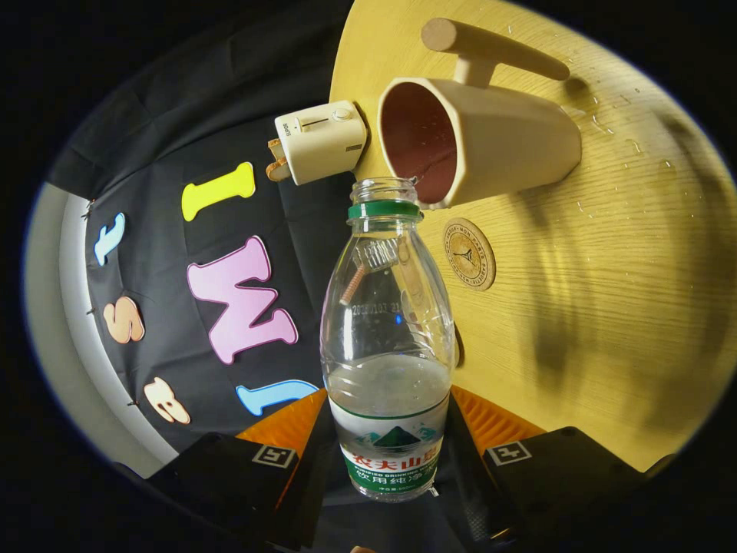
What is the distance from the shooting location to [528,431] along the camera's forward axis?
0.225ft

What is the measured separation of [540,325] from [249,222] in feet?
2.45

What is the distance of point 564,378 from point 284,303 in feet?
2.11

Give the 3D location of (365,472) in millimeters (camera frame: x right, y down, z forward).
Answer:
(-6, 117, 92)

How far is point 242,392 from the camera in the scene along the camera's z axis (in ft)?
2.03

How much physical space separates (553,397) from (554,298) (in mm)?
139

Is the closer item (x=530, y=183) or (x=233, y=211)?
(x=530, y=183)

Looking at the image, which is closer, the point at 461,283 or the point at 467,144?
the point at 467,144

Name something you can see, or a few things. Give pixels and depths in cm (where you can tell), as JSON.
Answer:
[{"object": "wooden table", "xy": [624, 308]}, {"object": "round cork coaster", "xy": [470, 253], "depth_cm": 27.1}, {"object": "cream cup", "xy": [494, 141], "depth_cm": 8.5}, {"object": "small cream toaster-shaped box", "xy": [320, 141], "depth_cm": 37.1}, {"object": "clear plastic bottle", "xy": [388, 339]}]

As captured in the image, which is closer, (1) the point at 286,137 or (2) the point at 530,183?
(2) the point at 530,183

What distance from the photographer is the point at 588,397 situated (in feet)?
0.46

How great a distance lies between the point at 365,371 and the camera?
90mm

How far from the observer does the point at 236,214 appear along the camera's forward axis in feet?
2.22

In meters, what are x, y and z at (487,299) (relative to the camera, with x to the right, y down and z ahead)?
(0.141, 0.031, 0.276)

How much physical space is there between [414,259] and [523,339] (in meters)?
0.22

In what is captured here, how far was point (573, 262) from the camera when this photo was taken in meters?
0.15

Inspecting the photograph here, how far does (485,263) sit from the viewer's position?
0.25 metres

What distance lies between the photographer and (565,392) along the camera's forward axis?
172mm
